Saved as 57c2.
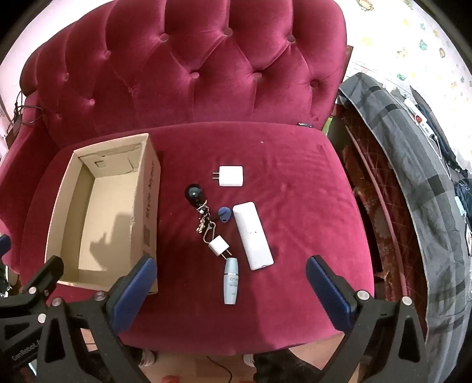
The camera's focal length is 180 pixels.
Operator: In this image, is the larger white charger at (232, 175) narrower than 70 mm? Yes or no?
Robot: yes
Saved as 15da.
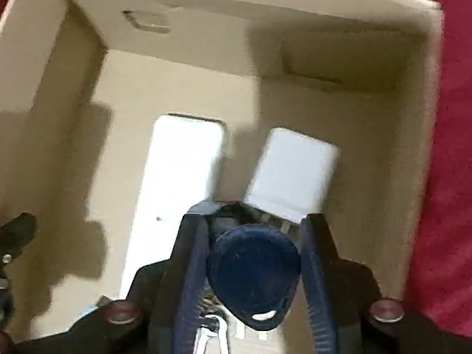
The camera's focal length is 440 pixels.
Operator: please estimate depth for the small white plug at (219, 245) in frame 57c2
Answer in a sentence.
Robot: The small white plug at (219, 245) in frame 57c2 has a depth from the camera of 328 mm.
